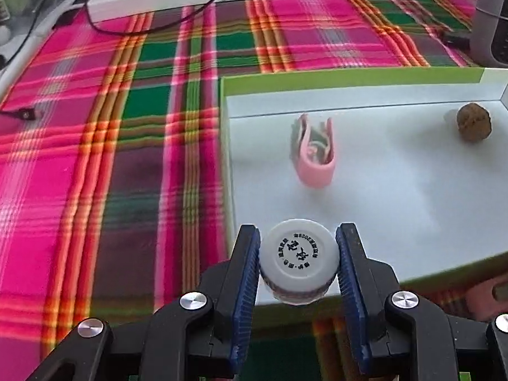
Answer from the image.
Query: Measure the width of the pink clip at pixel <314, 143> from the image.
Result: 24mm.
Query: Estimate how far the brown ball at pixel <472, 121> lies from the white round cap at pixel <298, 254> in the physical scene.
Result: 174mm.
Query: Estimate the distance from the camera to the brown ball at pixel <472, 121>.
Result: 218mm.
